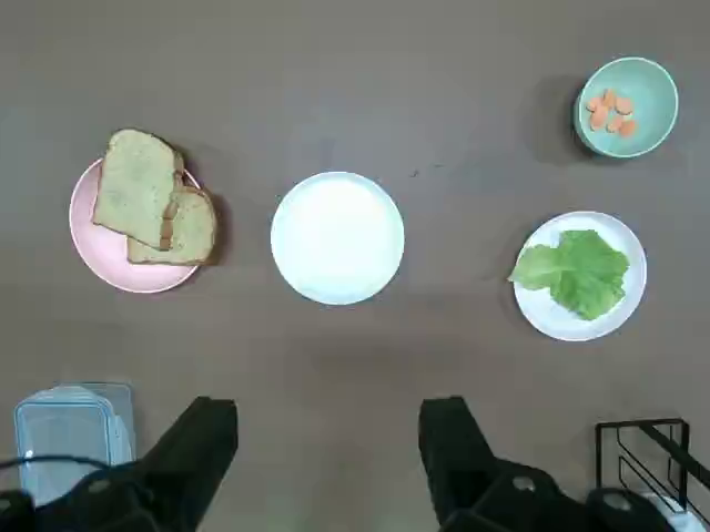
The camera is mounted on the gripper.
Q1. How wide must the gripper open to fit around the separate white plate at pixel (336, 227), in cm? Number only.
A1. 18.5

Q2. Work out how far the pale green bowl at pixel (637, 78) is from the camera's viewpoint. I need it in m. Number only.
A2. 0.555

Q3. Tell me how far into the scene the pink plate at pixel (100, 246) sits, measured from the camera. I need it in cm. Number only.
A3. 60.9

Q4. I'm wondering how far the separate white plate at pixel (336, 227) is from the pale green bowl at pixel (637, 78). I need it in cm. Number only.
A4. 44.0

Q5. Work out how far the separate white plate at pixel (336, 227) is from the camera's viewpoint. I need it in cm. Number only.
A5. 59.2

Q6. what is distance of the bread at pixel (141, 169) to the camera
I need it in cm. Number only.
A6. 55.4

